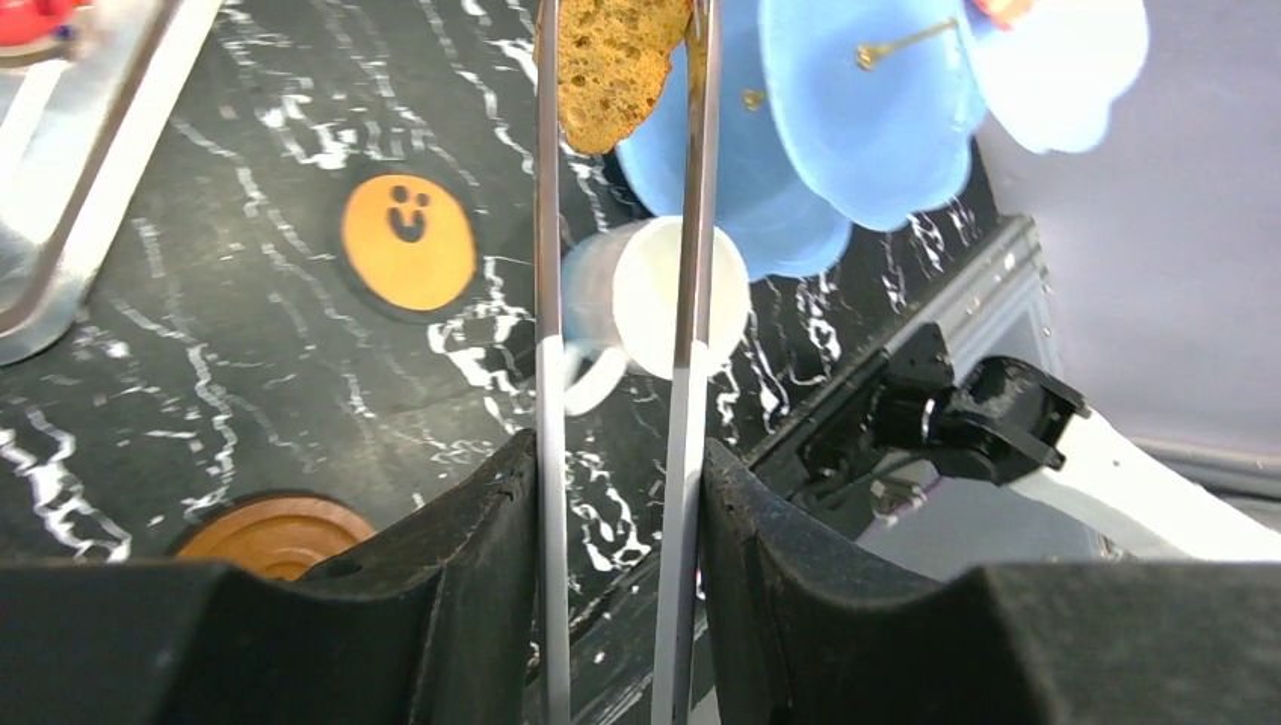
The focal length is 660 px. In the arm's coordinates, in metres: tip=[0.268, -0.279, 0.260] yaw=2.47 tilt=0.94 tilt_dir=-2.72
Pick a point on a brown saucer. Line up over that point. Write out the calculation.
Brown saucer: at (278, 535)
Going straight down, the gripper lands at: (381, 372)
Offset right in the image ≈ -0.054 m
Offset up in the image ≈ -0.080 m
Image right, in the arm's axes = (cos(yaw), sin(yaw)) = (cos(2.47), sin(2.47)) = (-0.783, 0.622)
Image up, in the arm's axes = (-sin(yaw), cos(yaw)) = (-0.622, -0.783)
Move = offset right × image right + offset up × image up = -0.054 × (-0.783, 0.622) + (-0.080) × (-0.622, -0.783) = (0.092, 0.029) m
Goal = tip + move = (0.268, -0.279) + (0.092, 0.029) = (0.360, -0.250) m
Distance to move = √(0.092² + 0.029²) = 0.096 m
Lined up to begin with (within 0.02 m)? 0.096 ≥ 0.02, so no
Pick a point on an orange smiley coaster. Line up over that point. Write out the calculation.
Orange smiley coaster: at (407, 240)
Going straight down, the gripper lands at: (381, 372)
Offset right in the image ≈ 0.014 m
Offset up in the image ≈ 0.071 m
Image right, in the arm's axes = (cos(yaw), sin(yaw)) = (cos(2.47), sin(2.47)) = (-0.783, 0.622)
Image up, in the arm's axes = (-sin(yaw), cos(yaw)) = (-0.622, -0.783)
Move = offset right × image right + offset up × image up = 0.014 × (-0.783, 0.622) + 0.071 × (-0.622, -0.783) = (-0.055, -0.047) m
Goal = tip + move = (0.268, -0.279) + (-0.055, -0.047) = (0.213, -0.326) m
Distance to move = √((-0.055)² + (-0.047)²) = 0.072 m
Lined up to begin with (within 0.02 m)? 0.072 ≥ 0.02, so no
